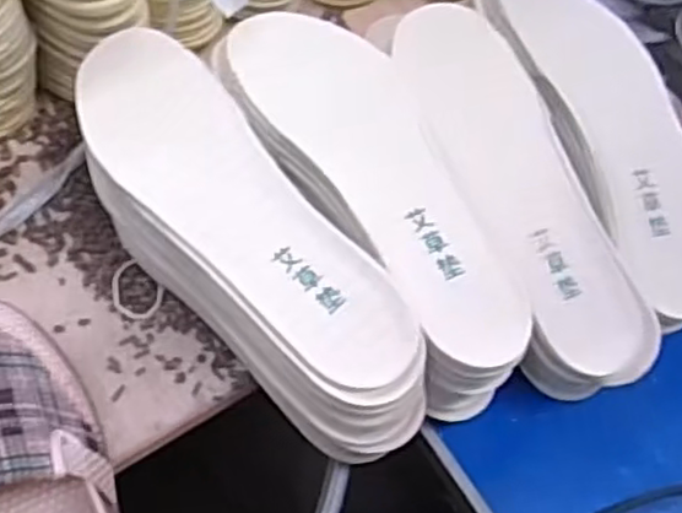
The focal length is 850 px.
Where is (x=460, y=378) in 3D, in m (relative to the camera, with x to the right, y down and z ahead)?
(0.061, 0.063, 0.451)

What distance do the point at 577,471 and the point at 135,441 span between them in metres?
0.259

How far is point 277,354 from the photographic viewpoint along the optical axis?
421 millimetres

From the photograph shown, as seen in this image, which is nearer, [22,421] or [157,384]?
[22,421]

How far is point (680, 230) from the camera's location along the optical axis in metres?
0.541

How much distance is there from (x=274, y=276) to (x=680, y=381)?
28.6cm

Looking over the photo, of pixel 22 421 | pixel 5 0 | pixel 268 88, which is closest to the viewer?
pixel 22 421

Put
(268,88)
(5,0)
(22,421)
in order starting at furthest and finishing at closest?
1. (268,88)
2. (5,0)
3. (22,421)

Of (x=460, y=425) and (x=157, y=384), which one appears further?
(x=460, y=425)

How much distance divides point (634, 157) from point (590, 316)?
11.4 cm

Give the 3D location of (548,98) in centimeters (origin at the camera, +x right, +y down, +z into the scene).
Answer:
(12.9, -9.9, 54.9)

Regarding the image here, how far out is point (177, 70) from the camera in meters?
0.477

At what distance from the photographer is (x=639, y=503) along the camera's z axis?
0.520 metres

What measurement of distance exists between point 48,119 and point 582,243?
0.345 m

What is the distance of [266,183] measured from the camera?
1.497 feet

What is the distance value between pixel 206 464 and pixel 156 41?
0.782 metres

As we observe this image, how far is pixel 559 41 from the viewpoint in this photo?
55.8 cm

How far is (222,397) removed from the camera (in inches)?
18.69

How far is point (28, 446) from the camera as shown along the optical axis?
1.231ft

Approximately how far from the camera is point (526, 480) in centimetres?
51.3

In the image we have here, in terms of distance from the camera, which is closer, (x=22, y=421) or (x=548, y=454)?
(x=22, y=421)

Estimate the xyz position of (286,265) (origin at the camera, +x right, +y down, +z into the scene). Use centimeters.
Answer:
(-2.8, 0.5, 43.2)

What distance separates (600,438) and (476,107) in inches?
8.35
